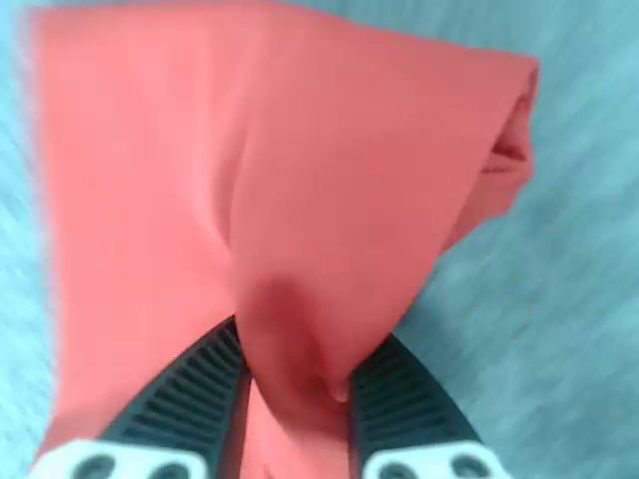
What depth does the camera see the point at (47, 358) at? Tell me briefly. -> Roughly 0.18 m.
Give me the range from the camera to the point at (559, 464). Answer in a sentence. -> I'd estimate 0.16 m.
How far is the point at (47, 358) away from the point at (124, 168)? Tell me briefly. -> Looks like 0.09 m.
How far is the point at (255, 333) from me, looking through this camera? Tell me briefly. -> Approximately 0.12 m.
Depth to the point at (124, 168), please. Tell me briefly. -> Around 0.14 m.
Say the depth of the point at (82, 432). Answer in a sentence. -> It's about 0.17 m away.
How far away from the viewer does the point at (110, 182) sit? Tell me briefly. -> Approximately 0.14 m.
